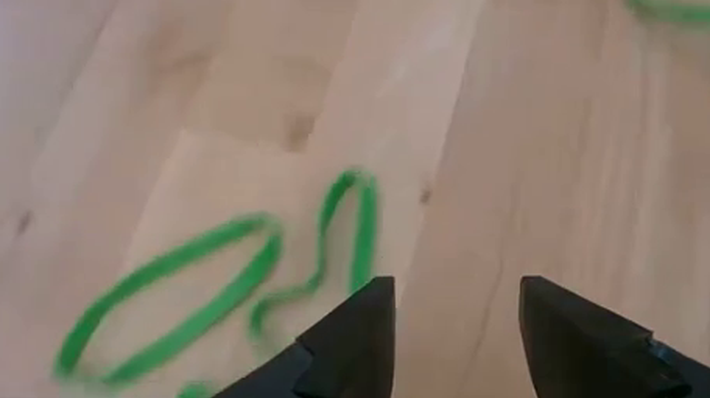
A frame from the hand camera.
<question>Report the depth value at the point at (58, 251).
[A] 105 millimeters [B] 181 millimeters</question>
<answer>B</answer>
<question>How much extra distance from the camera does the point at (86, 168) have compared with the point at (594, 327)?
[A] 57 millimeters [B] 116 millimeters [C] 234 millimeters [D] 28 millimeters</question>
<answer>B</answer>
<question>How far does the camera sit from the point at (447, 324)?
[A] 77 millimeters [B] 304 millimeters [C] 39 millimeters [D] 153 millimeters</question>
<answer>D</answer>
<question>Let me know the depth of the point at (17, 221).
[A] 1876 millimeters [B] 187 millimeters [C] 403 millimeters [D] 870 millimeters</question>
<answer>B</answer>
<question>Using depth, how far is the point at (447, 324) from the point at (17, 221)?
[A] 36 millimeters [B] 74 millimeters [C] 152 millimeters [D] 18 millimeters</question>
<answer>C</answer>
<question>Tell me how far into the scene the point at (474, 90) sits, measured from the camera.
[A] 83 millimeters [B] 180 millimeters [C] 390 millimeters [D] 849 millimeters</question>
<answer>B</answer>
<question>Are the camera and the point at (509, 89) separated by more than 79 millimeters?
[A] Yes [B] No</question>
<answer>A</answer>
